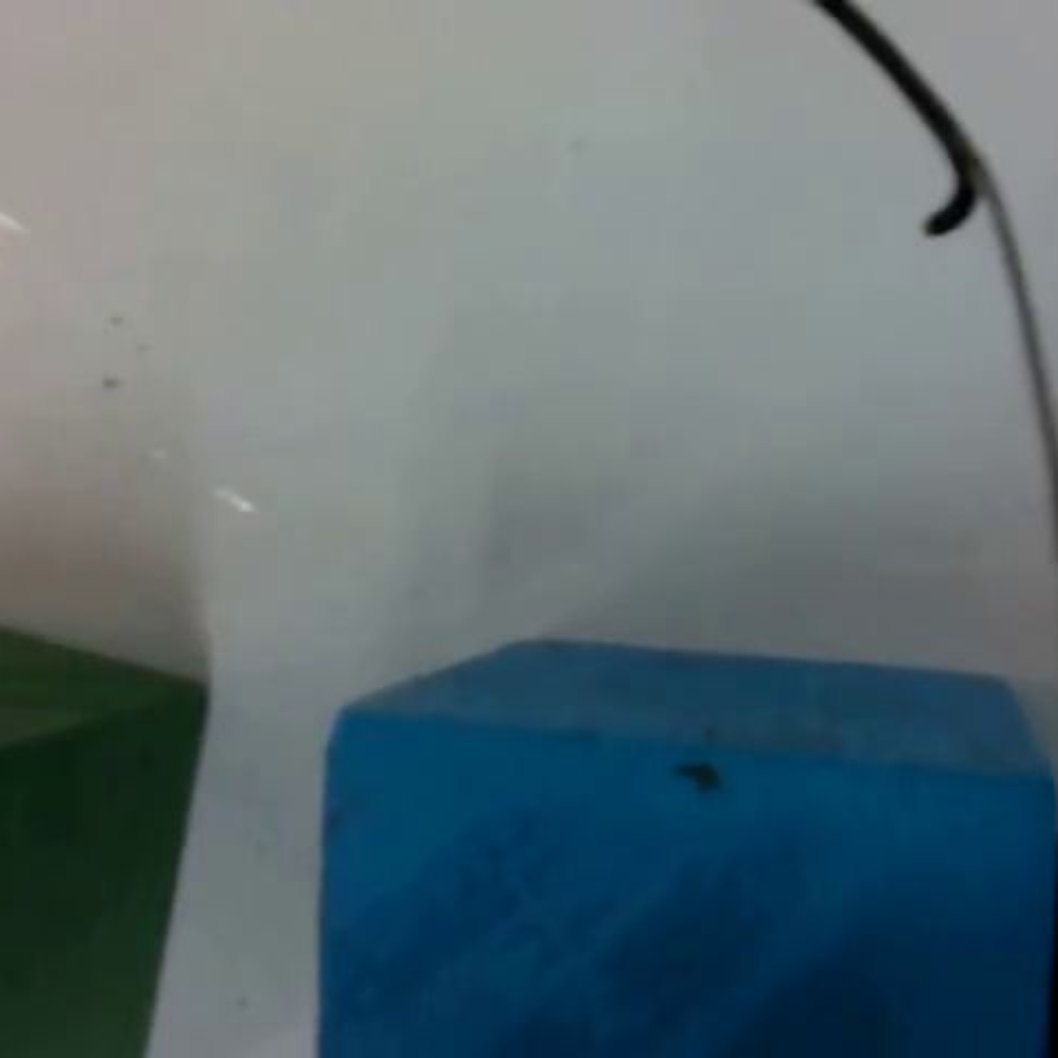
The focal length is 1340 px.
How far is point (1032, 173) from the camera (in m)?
0.131
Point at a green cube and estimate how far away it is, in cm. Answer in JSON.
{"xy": [23, 838], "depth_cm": 12.0}
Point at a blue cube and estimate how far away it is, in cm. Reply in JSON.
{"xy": [688, 860], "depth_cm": 9.1}
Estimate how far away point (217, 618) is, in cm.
15.1
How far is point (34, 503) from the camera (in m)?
0.156
